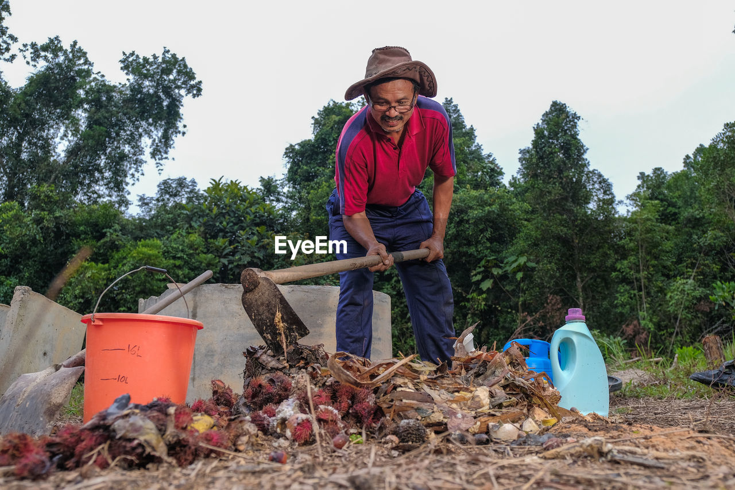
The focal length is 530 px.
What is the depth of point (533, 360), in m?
3.324
